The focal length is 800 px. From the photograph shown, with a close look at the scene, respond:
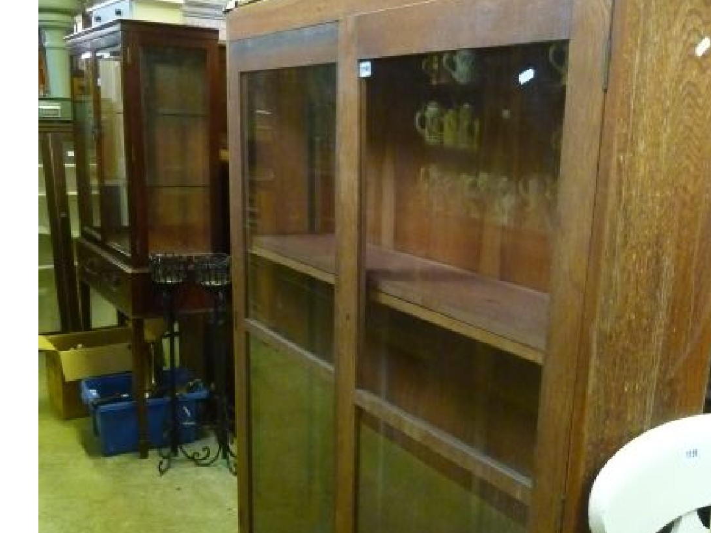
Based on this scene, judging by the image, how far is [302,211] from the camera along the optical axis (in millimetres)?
1811

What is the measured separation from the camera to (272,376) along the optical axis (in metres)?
1.89

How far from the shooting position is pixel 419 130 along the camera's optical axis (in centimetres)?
157

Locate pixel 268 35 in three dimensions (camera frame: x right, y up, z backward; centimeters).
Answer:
(-17, 46, -168)

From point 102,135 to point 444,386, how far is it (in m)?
2.18

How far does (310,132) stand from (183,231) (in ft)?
5.04

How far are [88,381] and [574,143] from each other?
9.73ft

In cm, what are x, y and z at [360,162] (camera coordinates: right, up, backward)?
(1, 18, -139)

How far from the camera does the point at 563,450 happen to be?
38.3 inches

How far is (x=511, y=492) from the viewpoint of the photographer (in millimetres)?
1087

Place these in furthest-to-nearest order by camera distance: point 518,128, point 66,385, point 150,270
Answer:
point 66,385 → point 150,270 → point 518,128

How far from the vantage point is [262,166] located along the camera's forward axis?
6.20 ft

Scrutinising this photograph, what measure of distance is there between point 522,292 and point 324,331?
491 mm

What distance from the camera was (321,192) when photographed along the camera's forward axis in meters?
1.71

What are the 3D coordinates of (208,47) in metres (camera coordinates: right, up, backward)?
(-0.53, 0.78, -3.03)

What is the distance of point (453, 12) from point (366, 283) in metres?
0.51

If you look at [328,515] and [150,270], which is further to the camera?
[150,270]

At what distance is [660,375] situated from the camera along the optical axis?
3.28 ft

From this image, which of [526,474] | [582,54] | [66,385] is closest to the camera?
[582,54]

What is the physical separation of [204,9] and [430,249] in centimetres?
182

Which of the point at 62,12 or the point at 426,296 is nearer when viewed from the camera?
the point at 426,296

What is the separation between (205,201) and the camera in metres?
3.14

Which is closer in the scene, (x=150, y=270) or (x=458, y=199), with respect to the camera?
(x=458, y=199)
